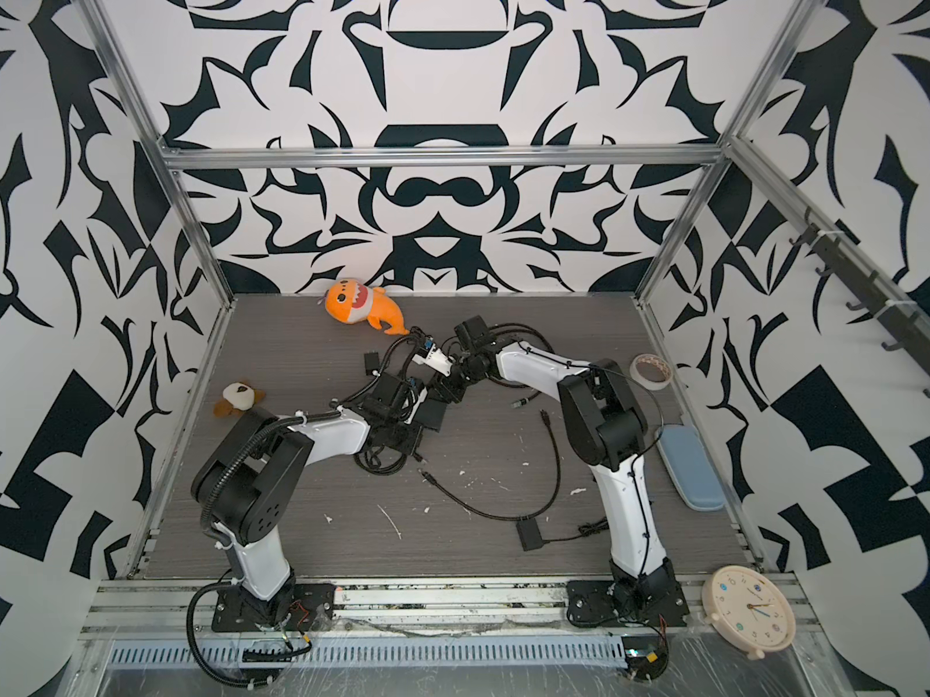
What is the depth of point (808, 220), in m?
0.70
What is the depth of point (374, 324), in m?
1.14
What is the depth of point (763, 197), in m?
0.83
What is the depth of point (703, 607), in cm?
75.4
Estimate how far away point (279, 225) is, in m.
1.11
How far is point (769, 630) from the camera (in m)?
0.71
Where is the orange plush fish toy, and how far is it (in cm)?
(346, 301), 110.9 cm
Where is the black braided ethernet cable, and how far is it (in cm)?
(555, 474), 91.6 cm
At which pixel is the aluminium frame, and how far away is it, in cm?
(170, 160), 95.4 cm
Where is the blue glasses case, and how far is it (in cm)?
(690, 468), 89.9 cm
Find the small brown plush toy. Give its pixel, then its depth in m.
(238, 396), 0.998 m
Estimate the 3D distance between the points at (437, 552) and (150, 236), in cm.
88.2
